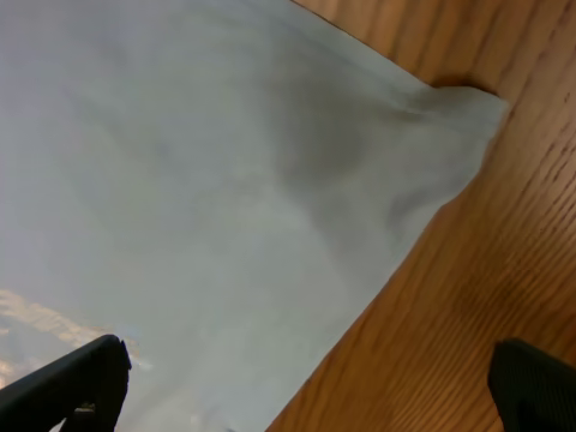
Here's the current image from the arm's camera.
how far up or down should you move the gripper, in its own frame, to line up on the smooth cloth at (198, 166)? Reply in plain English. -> You need 14 millimetres up.
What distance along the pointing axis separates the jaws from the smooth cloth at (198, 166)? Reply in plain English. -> 109 millimetres forward.
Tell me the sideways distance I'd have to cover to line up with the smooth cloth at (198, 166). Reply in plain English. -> Maybe 54 millimetres to the left.
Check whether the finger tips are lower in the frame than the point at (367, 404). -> No.
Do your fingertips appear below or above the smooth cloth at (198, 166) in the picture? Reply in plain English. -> In the picture, the fingertips are below the smooth cloth at (198, 166).
